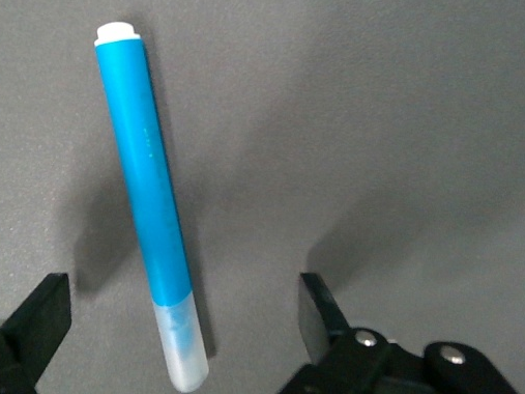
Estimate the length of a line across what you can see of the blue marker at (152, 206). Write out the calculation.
True size ≈ 1.4 cm
Opposite edges: (133, 211), (174, 201)
Apparent size = √((174 - 133)² + (211 - 201)²) = 42 px
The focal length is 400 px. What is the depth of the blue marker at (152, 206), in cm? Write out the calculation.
Distance = focal length × true size / apparent size = 400 × 1.4 / 42 = 13.3 cm
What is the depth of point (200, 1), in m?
0.136
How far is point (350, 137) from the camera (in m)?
0.143
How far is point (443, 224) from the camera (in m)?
0.147
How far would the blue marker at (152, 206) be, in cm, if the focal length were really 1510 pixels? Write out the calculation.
Distance = focal length × true size / apparent size = 1510 × 1.4 / 42 = 50.3 cm
